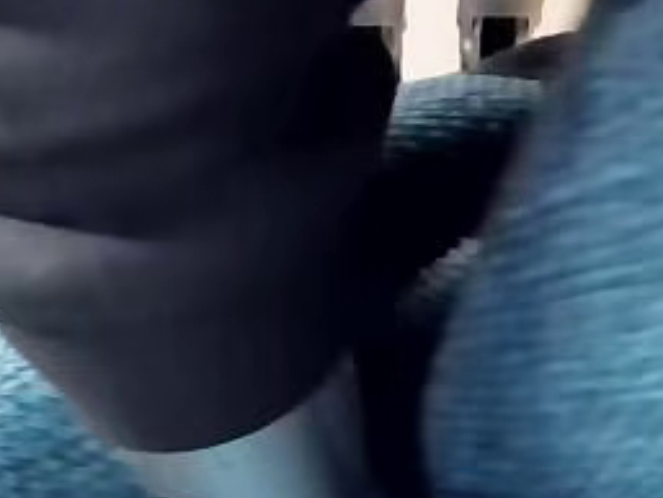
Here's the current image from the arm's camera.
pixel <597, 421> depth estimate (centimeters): 6.6
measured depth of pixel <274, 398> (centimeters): 7.4
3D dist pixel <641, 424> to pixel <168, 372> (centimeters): 4.1
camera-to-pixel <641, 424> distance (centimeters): 6.3
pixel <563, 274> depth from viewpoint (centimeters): 6.4
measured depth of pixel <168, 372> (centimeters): 7.1
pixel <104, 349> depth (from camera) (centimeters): 7.0
